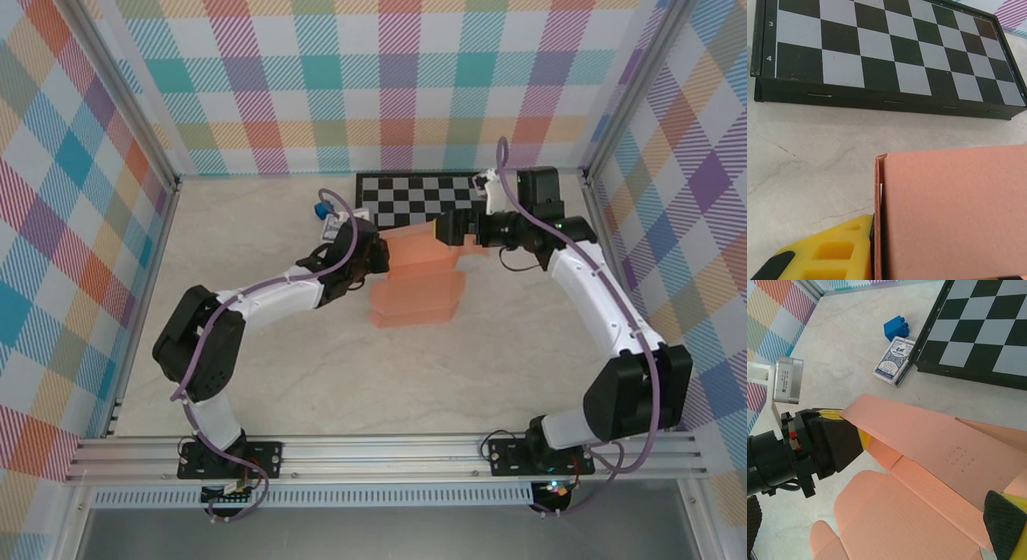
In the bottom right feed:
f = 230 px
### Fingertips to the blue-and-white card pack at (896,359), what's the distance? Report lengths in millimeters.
380 mm.

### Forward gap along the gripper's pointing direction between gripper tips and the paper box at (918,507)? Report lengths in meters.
0.107 m.

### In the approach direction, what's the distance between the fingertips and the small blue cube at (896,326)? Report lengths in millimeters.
418 mm.

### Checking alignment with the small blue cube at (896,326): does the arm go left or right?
Right.

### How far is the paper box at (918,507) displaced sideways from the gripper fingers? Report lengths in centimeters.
Right 5.0 cm.

